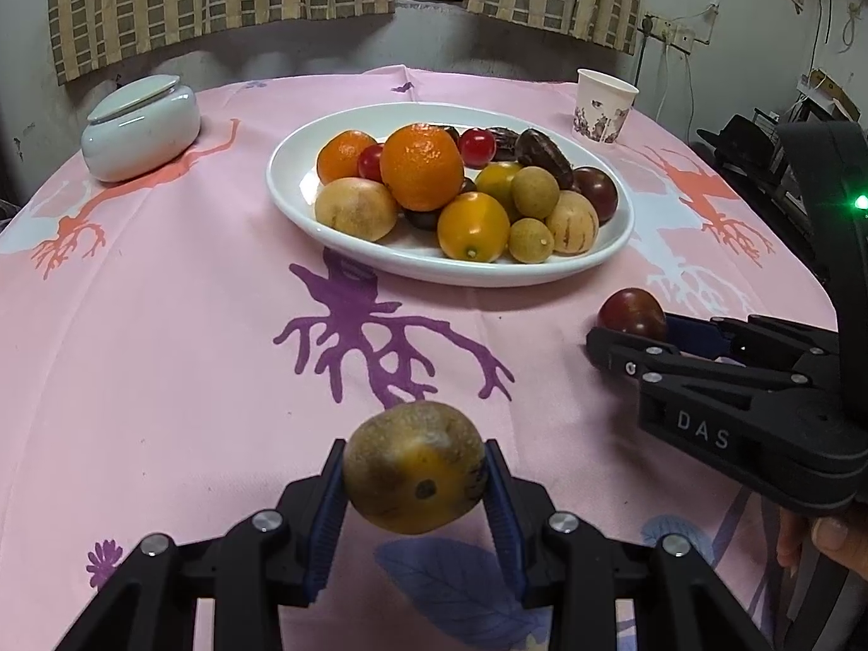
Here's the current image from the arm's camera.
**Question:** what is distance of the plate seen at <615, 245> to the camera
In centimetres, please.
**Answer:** around 18.6 centimetres

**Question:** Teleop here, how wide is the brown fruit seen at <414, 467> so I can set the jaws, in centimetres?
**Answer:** around 3.9 centimetres

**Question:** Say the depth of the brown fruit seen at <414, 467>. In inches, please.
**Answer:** around 3.7 inches

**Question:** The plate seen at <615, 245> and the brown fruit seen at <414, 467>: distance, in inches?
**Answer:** around 6.6 inches

